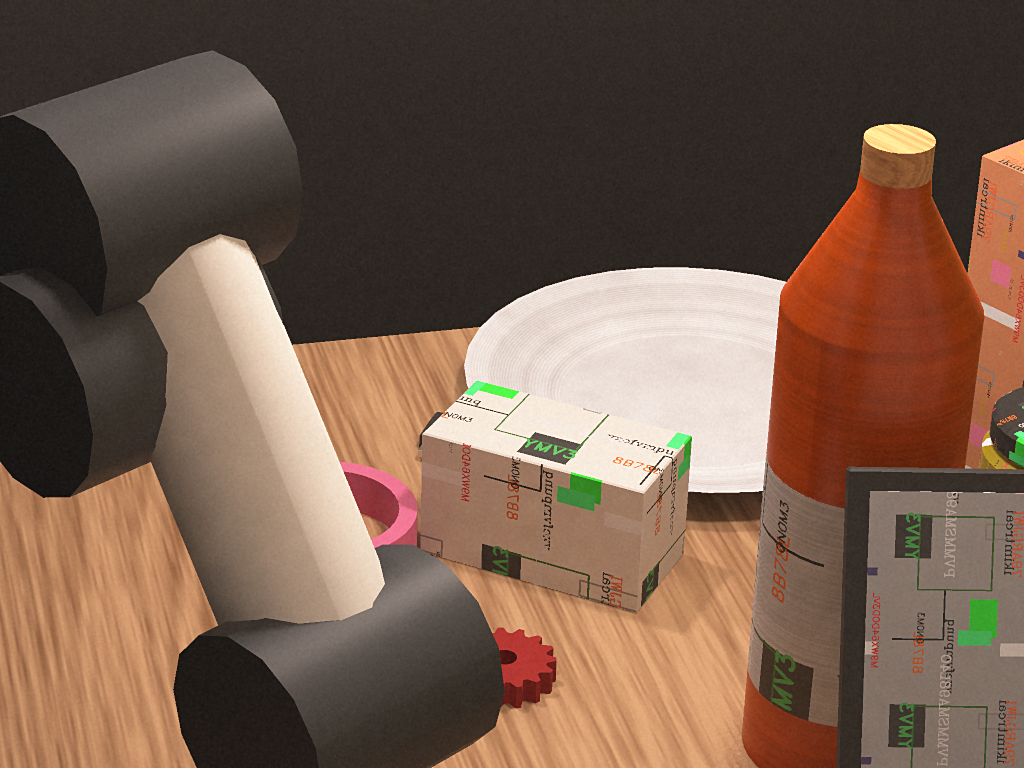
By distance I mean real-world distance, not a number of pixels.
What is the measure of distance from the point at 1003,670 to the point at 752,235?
89.8 centimetres

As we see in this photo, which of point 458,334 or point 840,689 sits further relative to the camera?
point 458,334

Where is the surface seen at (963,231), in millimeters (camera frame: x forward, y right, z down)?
(2049, 339, -114)

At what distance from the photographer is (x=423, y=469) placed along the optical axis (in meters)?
1.400

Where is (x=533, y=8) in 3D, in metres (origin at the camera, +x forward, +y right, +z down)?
(1.872, 0.015, -0.257)

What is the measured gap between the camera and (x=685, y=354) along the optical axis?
5.295ft

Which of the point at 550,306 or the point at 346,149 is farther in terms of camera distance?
the point at 346,149

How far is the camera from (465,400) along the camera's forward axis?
4.659 feet

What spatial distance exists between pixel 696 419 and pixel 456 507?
0.202 meters

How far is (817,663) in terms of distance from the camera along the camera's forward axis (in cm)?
122.2

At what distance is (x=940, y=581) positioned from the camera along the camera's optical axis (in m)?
1.132

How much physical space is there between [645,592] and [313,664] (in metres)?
0.463

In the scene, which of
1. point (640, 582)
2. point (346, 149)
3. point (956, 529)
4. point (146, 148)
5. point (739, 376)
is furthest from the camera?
point (346, 149)

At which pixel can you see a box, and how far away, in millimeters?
(555,494), 1370 millimeters

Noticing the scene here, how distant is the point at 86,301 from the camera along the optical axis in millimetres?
942

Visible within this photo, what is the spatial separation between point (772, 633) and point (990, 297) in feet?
0.858

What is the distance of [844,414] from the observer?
115.9 cm

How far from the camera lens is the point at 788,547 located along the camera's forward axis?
3.959ft
